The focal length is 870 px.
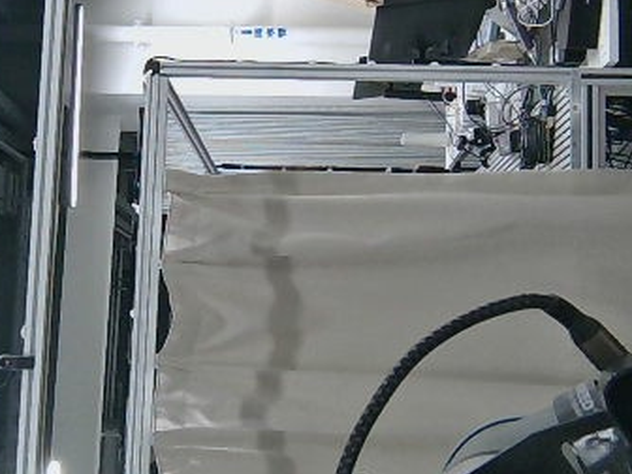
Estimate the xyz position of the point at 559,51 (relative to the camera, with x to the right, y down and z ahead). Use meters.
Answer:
(0.556, -0.425, 2.064)

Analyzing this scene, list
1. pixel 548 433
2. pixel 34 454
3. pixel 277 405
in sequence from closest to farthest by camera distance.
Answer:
pixel 548 433 < pixel 34 454 < pixel 277 405

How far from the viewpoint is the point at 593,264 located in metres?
1.88

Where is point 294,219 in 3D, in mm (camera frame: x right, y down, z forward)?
(-48, -39, 1902)

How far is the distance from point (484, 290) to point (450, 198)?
20.9 cm

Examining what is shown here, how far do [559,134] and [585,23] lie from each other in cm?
25.1

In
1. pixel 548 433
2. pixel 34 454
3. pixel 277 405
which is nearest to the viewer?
pixel 548 433

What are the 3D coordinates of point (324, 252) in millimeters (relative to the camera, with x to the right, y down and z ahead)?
(18, 35, 1893)

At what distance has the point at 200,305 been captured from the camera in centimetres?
188.2

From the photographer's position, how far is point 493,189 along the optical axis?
1.90m

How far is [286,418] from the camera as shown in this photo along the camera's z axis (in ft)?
6.08

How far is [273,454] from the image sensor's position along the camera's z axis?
1.84 metres

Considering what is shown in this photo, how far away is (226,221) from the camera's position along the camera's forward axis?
190.2 centimetres

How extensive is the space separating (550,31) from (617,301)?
69.7 centimetres

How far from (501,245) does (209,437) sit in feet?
2.44

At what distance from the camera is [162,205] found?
76.23 inches

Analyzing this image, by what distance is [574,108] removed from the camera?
1.95 meters

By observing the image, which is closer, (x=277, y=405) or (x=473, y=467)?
(x=473, y=467)

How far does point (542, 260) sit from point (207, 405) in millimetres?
776

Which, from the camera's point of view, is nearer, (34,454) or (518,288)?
(34,454)

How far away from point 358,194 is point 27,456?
934 millimetres

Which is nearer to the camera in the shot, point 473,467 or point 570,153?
point 473,467

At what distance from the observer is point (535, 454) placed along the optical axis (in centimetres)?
32.2
